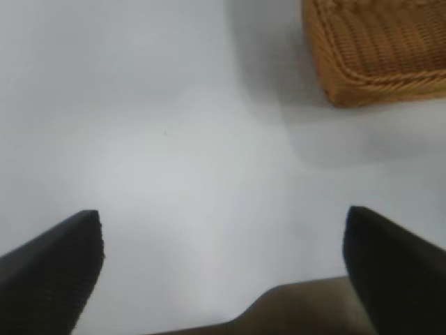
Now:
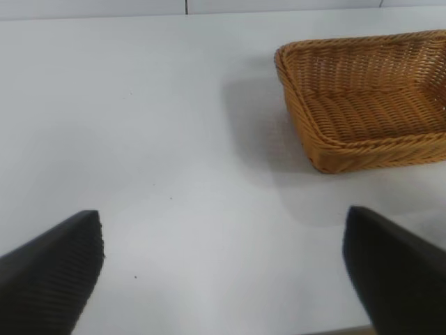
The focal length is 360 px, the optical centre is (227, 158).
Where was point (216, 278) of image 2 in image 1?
[217, 222]
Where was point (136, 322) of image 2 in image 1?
[134, 267]
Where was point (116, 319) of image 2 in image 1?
[113, 263]
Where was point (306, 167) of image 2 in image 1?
[320, 100]
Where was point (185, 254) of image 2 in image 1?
[184, 196]
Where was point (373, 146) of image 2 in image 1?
[403, 83]
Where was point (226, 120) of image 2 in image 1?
[231, 40]
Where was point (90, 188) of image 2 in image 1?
[78, 120]
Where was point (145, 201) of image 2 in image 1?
[139, 137]
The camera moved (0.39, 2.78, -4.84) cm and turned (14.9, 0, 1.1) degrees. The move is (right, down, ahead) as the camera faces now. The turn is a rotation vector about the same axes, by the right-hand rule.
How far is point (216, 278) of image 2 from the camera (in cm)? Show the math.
Same point in image 1: (217, 222)
Lens distortion: small
Corrected for the turn = (217, 222) rotated by (-14.9, 0, -1.1) degrees = (218, 326)
Disparity in y = 326 - 278 = 48 px
Pixels from centre = 326 - 158 = 168 px
Depth = (focal length * move down - pixels from centre * move ahead) / disparity = (360 * 2.78 - 168 * (-4.84)) / 48 = (1000.8 - (-813.12)) / 48 = 1813.92 / 48 = 37.8 cm
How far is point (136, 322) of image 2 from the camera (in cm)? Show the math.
Same point in image 1: (134, 267)
Lens distortion: small
Corrected for the turn = (134, 267) rotated by (-14.9, 0, -1.1) degrees = (126, 383)
Disparity in y = 383 - 322 = 61 px
Pixels from centre = 383 - 158 = 225 px
Depth = (focal length * move down - pixels from centre * move ahead) / disparity = (360 * 2.78 - 225 * (-4.84)) / 61 = (1000.8 - (-1089)) / 61 = 2089.8 / 61 = 34.3 cm
